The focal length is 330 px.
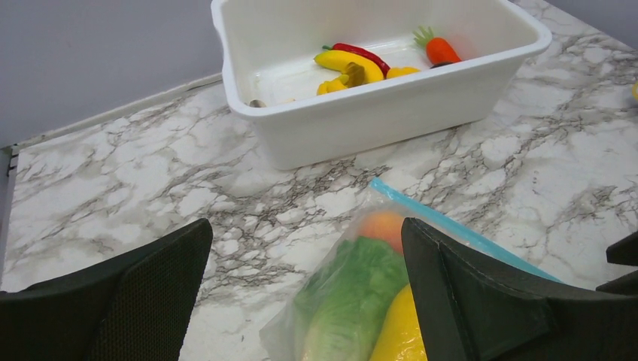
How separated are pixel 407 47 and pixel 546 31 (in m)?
0.277

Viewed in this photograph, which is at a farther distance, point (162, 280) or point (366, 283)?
point (366, 283)

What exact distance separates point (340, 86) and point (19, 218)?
20.46 inches

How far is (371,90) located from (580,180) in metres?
0.335

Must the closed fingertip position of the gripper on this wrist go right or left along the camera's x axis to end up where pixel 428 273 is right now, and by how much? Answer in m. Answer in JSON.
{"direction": "right", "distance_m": 0.045}

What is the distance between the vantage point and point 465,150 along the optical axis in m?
0.498

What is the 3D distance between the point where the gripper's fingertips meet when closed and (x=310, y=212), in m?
0.306

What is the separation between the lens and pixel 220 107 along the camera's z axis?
0.591 m

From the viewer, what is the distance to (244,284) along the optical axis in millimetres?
402

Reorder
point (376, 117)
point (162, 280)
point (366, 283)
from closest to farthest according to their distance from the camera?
1. point (162, 280)
2. point (366, 283)
3. point (376, 117)

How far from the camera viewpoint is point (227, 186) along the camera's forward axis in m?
0.489

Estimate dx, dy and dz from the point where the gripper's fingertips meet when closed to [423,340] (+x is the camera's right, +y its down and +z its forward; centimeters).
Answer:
(4.6, 4.0, -2.7)

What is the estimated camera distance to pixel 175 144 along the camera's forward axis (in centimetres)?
54.7

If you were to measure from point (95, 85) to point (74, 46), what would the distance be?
2.89 inches

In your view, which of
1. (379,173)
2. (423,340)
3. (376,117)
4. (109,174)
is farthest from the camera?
(109,174)

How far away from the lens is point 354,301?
289 mm

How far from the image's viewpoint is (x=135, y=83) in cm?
60.6

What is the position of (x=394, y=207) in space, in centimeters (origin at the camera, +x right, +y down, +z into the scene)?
(9.8, 3.1, 43.9)

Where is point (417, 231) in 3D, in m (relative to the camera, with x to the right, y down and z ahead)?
(0.038, 0.018, 0.129)

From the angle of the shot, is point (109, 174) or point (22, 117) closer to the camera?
point (109, 174)

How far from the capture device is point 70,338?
0.065 metres

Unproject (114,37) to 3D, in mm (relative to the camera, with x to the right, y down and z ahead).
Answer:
(-344, -245, 536)

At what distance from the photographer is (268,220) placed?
17.77 inches

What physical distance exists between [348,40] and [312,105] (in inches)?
13.45

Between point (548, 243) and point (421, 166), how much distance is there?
18.7cm

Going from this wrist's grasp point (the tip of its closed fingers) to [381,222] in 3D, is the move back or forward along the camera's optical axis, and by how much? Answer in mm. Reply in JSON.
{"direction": "forward", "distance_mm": 211}

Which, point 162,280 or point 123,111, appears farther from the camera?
point 123,111
